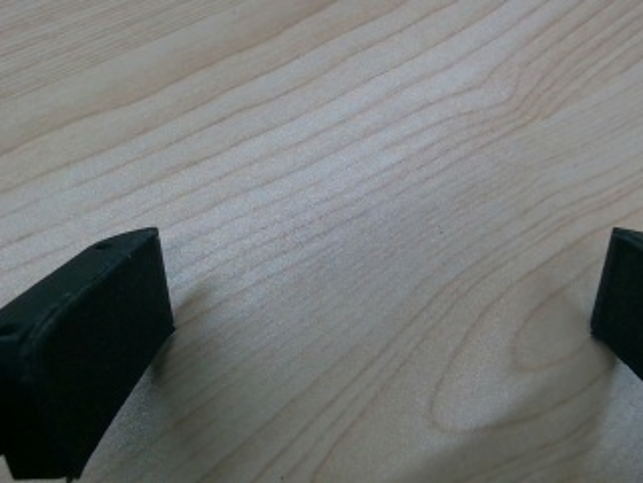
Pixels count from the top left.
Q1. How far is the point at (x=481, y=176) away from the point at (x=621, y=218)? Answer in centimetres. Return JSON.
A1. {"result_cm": 3.6}

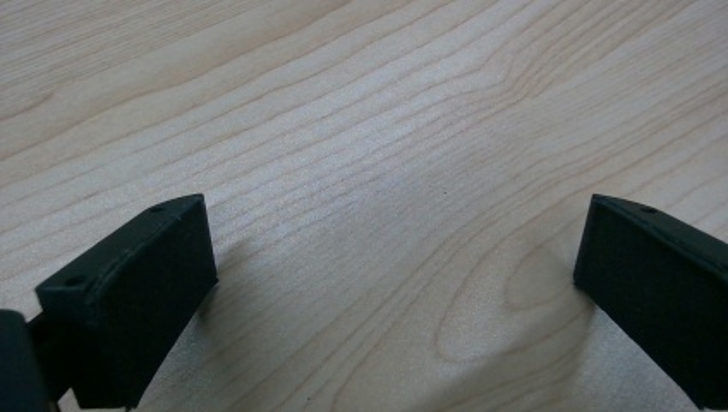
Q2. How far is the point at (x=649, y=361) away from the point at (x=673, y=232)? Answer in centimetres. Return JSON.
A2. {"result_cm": 4.3}

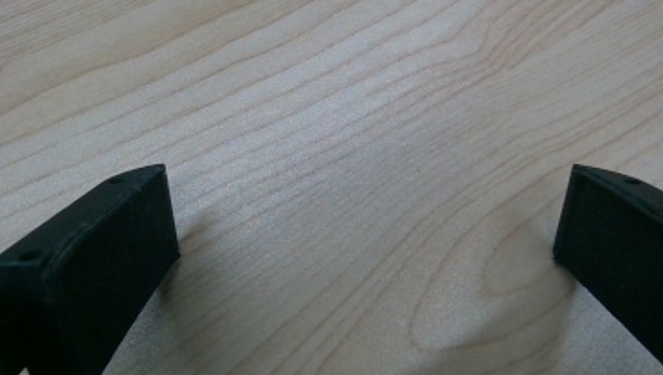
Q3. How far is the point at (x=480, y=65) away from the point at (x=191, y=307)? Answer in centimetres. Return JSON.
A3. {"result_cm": 10.5}

